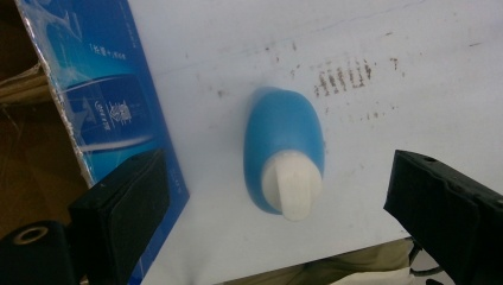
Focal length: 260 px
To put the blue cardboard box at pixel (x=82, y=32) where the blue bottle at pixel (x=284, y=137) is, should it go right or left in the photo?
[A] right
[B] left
[A] right

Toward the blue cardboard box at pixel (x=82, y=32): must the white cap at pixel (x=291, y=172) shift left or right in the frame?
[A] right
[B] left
[B] left

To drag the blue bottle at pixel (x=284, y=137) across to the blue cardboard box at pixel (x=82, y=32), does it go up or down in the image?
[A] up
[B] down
[A] up

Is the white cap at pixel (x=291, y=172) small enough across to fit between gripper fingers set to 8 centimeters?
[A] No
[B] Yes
[B] Yes

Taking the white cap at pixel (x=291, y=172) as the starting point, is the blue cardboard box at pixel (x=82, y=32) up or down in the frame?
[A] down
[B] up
[B] up

